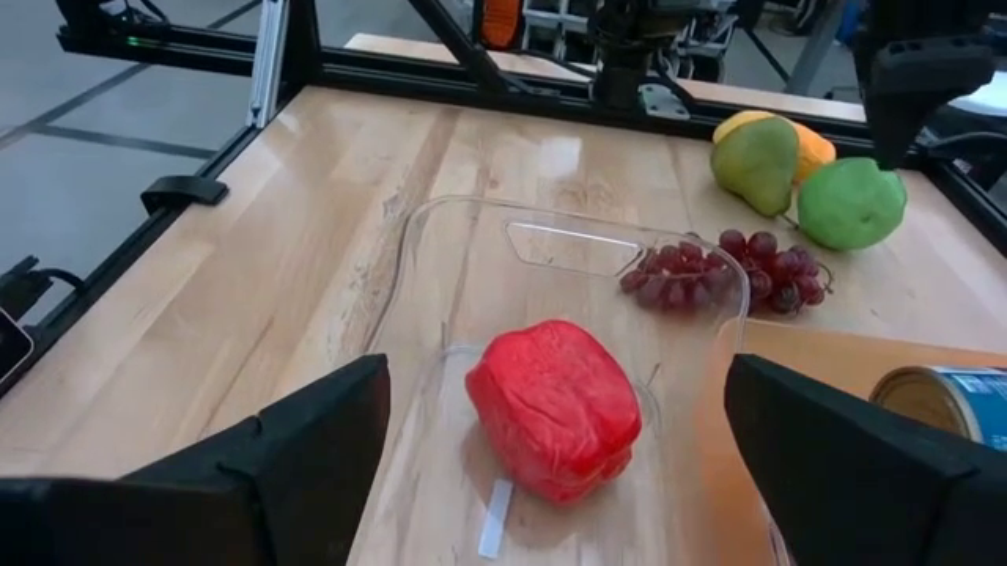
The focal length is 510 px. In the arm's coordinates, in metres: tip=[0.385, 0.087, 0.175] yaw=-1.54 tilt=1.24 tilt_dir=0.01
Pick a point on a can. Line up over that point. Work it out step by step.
Can: pixel (946, 395)
Where the gripper would land: below the picture
Error right in the picture: about 0.207 m
Error up in the picture: about 0.082 m
Picture right, in the arm's axes = (cos(yaw), sin(yaw)) = (cos(-1.54), sin(-1.54)) = (0.031, -1.000)
Picture up, in the arm's axes = (-sin(yaw), cos(yaw)) = (1.000, 0.031)
Move = error right * picture right + error up * picture up = 0.207 * (0.031, -1.000) + 0.082 * (1.000, 0.031) = (0.088, -0.204) m
Target = tip + move = (0.385, 0.087) + (0.088, -0.204) = (0.473, -0.117) m
Distance to move = sqrt(0.088^2 + (-0.204)^2) = 0.222 m
Already lined up (within 0.02 m)? 0.222 >= 0.02, so no
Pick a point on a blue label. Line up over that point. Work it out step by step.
Blue label: pixel (981, 382)
Where the gripper would land: below the picture
Error right in the picture: about 0.222 m
Error up in the picture: about 0.085 m
Picture right, in the arm's axes = (cos(yaw), sin(yaw)) = (cos(-1.54), sin(-1.54)) = (0.031, -1.000)
Picture up, in the arm's axes = (-sin(yaw), cos(yaw)) = (1.000, 0.031)
Move = error right * picture right + error up * picture up = 0.222 * (0.031, -1.000) + 0.085 * (1.000, 0.031) = (0.092, -0.219) m
Target = tip + move = (0.385, 0.087) + (0.092, -0.219) = (0.477, -0.132) m
Distance to move = sqrt(0.092^2 + (-0.219)^2) = 0.238 m
Already lined up (within 0.02 m)? 0.238 >= 0.02, so no
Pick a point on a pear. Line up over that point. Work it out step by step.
Pear: pixel (752, 158)
Where the gripper would land: below the picture
Error right in the picture: about 0.215 m
Error up in the picture: about 0.354 m
Picture right, in the arm's axes = (cos(yaw), sin(yaw)) = (cos(-1.54), sin(-1.54)) = (0.031, -1.000)
Picture up, in the arm's axes = (-sin(yaw), cos(yaw)) = (1.000, 0.031)
Move = error right * picture right + error up * picture up = 0.215 * (0.031, -1.000) + 0.354 * (1.000, 0.031) = (0.361, -0.204) m
Target = tip + move = (0.385, 0.087) + (0.361, -0.204) = (0.746, -0.117) m
Distance to move = sqrt(0.361^2 + (-0.204)^2) = 0.415 m
Already lined up (within 0.02 m)? 0.415 >= 0.02, so no
